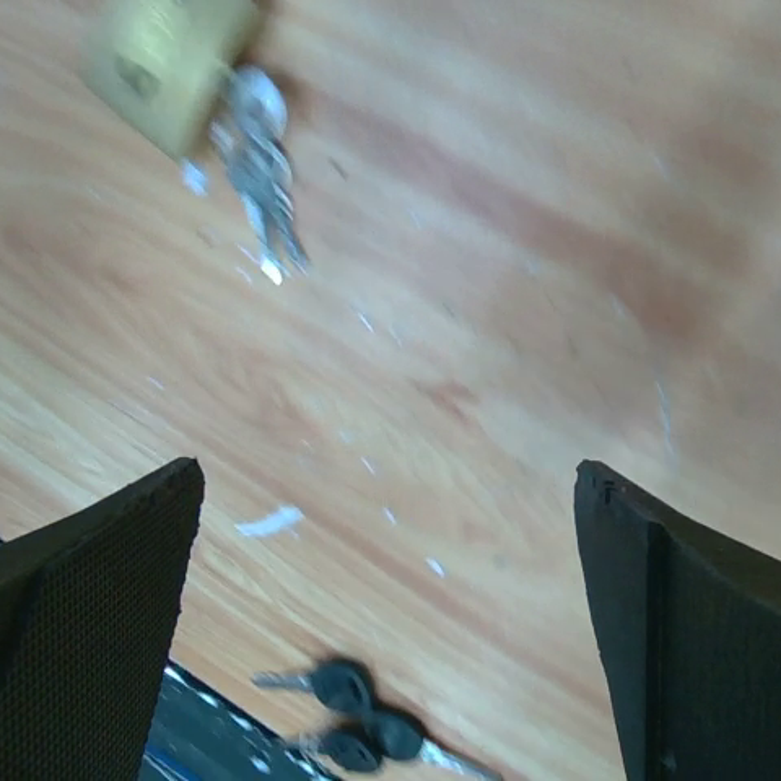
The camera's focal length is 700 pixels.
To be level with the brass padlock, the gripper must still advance 0.14 metres.
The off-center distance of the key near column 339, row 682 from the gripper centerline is 0.03 metres left.
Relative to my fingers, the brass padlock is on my left.
